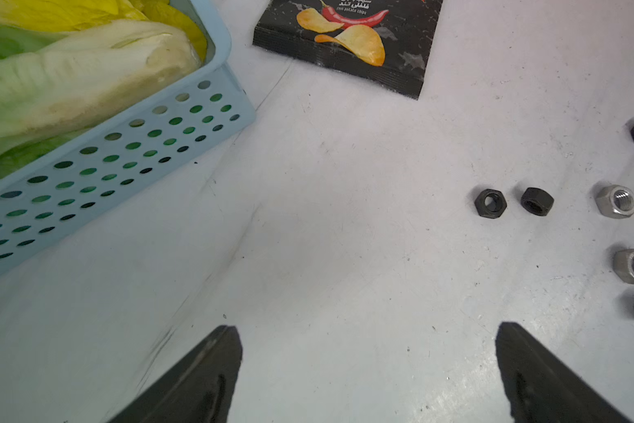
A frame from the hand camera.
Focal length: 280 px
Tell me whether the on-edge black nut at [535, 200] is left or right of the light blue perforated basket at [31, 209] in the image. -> right
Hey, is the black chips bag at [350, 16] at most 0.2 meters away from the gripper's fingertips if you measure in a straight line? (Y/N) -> N
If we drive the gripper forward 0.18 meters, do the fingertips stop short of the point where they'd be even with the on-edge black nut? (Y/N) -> N
